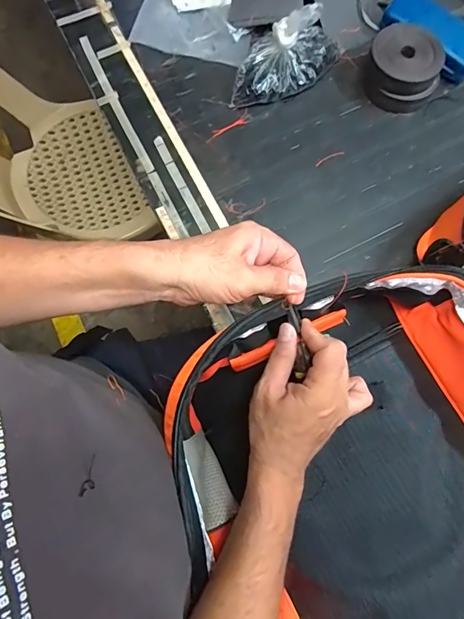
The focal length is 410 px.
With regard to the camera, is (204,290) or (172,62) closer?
(204,290)

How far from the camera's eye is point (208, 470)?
1.401 ft

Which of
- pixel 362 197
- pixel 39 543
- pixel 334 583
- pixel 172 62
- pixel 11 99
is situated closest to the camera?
pixel 39 543

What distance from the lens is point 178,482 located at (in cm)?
36.7

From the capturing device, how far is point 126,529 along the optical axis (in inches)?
11.46

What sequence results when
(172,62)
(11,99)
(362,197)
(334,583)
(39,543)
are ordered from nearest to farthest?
(39,543)
(334,583)
(362,197)
(172,62)
(11,99)

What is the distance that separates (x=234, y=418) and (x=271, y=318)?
0.143m

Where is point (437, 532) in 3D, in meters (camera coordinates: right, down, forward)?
(0.201, 0.218, 0.399)

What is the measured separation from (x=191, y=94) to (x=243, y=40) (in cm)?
11.8

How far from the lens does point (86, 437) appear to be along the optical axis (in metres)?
0.288

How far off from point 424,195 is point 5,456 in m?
0.542

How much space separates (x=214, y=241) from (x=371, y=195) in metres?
0.300

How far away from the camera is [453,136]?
1.839 ft

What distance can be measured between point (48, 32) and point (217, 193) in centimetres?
152.6

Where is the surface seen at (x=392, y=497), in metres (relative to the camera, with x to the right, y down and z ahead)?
(0.163, 0.190, 0.413)

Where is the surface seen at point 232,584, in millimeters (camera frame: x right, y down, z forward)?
(1, 217, 328)

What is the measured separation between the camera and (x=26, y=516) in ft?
0.759

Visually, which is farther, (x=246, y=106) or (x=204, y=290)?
(x=246, y=106)

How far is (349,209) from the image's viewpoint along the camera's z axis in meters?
0.532

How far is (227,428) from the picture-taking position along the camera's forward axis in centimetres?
46.8

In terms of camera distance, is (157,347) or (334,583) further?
(157,347)

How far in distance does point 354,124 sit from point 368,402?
1.277ft

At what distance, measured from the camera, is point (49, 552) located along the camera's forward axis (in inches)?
9.30
